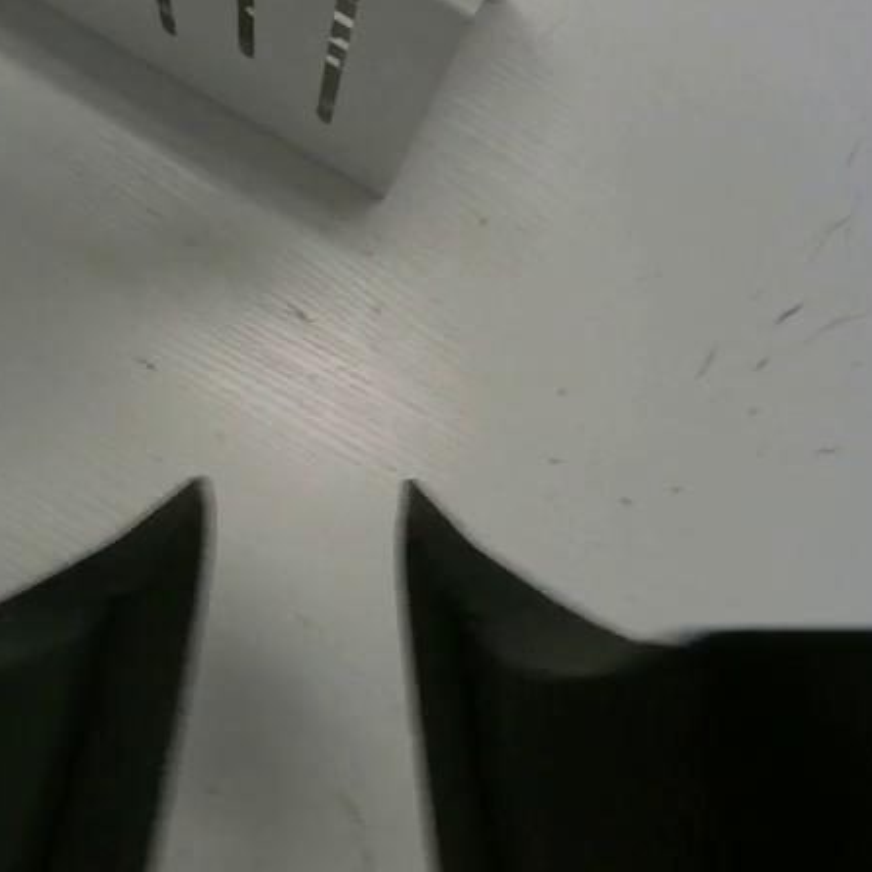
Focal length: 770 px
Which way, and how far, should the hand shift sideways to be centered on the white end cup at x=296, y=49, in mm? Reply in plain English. Roughly 7 mm to the left.
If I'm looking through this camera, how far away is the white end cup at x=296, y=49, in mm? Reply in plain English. 236 mm, roughly.
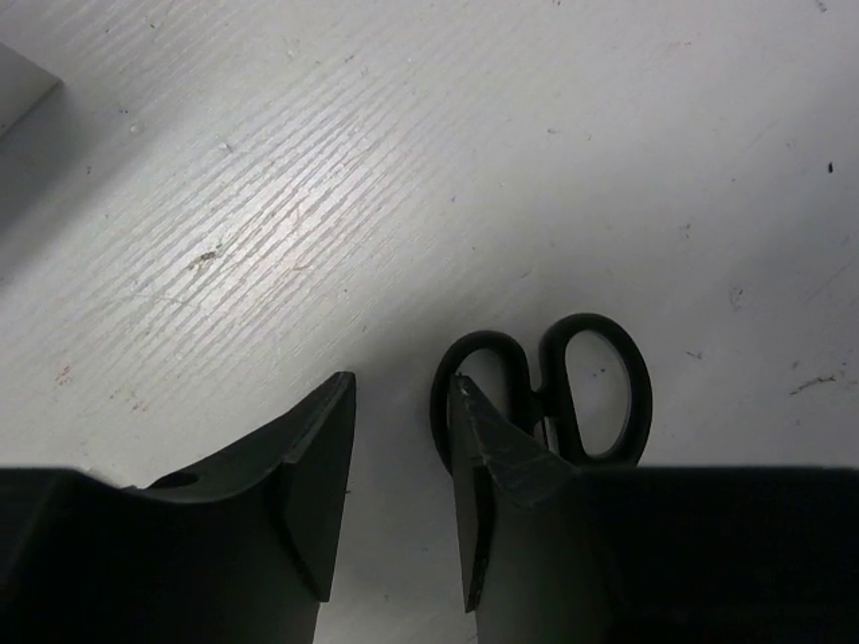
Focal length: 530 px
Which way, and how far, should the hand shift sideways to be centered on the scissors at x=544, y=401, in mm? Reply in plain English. Roughly 42 mm to the right.
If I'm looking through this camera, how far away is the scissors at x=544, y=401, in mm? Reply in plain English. 155 mm, roughly.
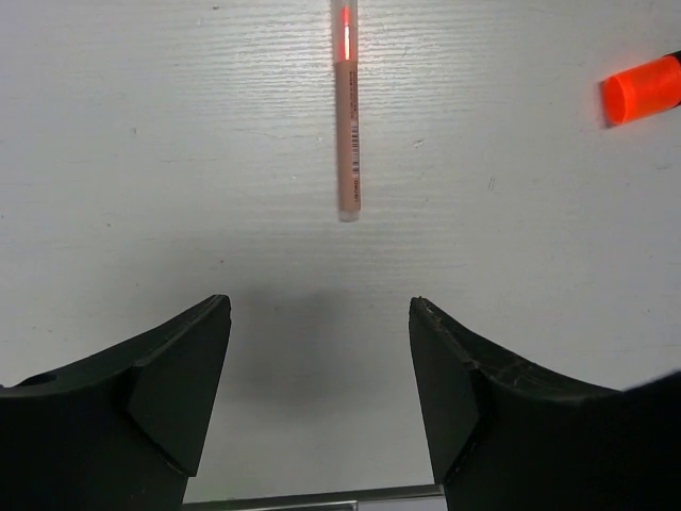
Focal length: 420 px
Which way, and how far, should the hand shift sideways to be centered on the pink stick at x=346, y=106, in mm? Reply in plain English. Roughly 12 mm to the right.
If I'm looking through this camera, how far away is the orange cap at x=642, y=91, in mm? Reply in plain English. 215 mm, roughly.
